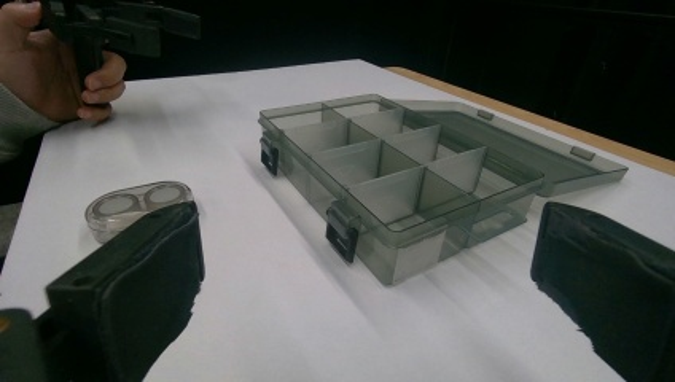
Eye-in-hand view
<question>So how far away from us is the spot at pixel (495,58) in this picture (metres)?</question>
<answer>1.353 metres.</answer>
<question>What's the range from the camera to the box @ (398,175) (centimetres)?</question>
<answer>22.2 centimetres.</answer>
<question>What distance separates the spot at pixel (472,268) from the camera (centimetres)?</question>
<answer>21.4 centimetres.</answer>
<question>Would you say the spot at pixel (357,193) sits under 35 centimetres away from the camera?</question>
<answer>Yes.</answer>
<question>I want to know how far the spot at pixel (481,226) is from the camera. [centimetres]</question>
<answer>19.4 centimetres.</answer>
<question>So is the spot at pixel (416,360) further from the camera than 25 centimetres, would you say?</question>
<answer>No.</answer>
